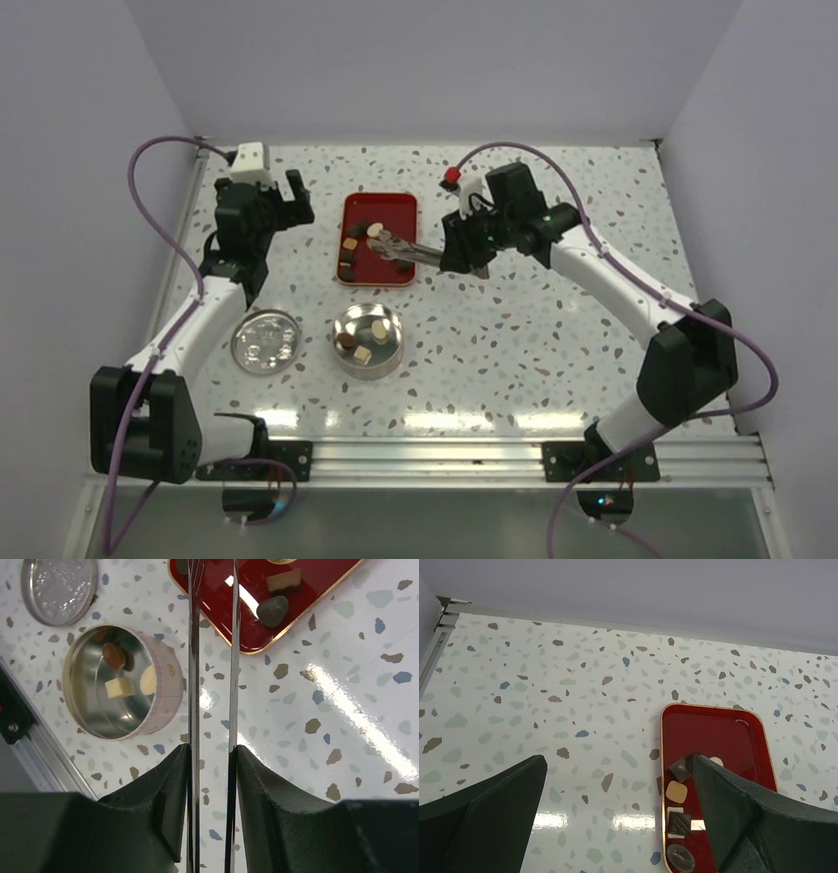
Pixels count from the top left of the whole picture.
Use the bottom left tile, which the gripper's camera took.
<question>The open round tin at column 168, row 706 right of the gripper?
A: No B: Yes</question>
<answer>A</answer>
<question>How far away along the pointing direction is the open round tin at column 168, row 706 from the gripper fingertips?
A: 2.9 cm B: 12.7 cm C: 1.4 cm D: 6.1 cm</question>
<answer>B</answer>
